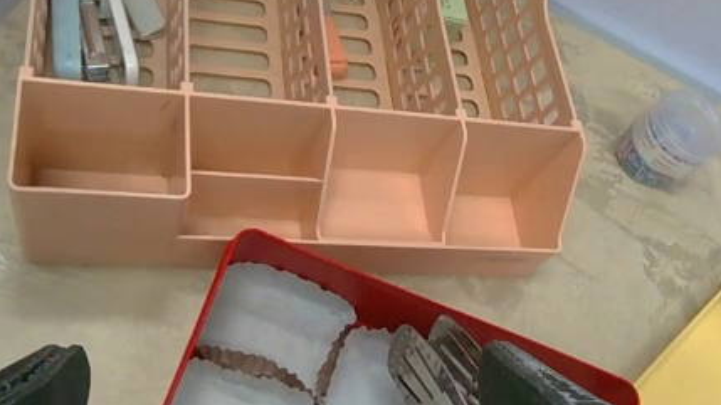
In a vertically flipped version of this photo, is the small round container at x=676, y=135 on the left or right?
Right
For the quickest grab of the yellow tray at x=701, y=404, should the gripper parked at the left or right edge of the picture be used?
Right
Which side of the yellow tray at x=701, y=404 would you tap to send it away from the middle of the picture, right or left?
Left
